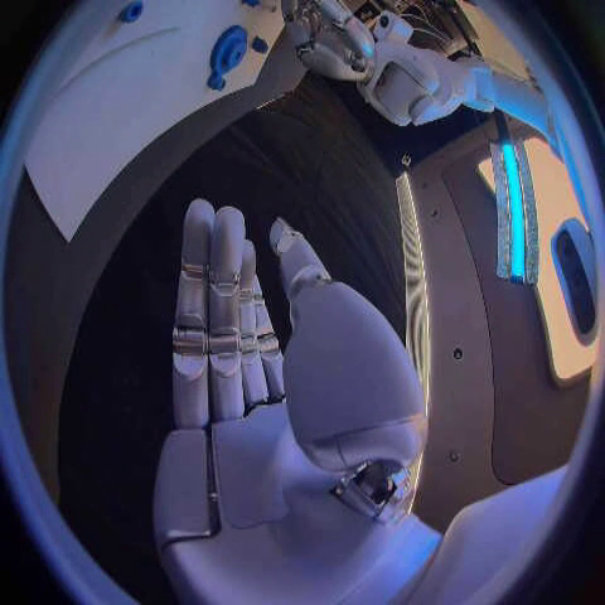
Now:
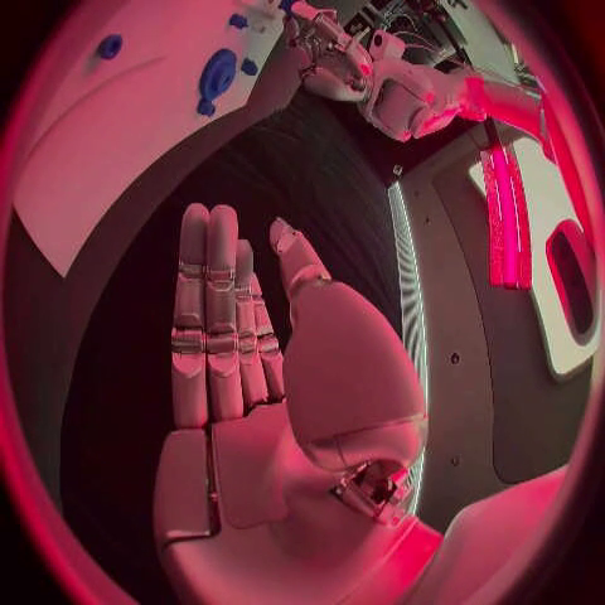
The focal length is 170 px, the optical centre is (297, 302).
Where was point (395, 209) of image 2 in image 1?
[402, 201]
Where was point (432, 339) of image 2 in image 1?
[436, 335]
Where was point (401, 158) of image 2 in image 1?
[410, 148]
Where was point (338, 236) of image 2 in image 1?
[345, 224]
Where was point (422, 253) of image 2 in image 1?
[429, 248]
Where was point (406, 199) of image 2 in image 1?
[414, 191]
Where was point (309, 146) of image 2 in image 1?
[317, 133]
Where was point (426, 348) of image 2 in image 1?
[429, 343]
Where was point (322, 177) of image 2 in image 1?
[330, 164]
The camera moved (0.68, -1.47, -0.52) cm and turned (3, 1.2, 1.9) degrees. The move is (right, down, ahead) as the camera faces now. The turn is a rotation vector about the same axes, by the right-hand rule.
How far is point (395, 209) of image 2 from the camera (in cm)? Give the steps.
Same point in image 1: (402, 201)
Lens distortion: too large to triangulate
Estimated depth ≈ 206.2 cm
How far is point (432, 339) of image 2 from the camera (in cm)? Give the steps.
Same point in image 1: (436, 335)
Lens distortion: too large to triangulate
Estimated depth ≈ 121.4 cm
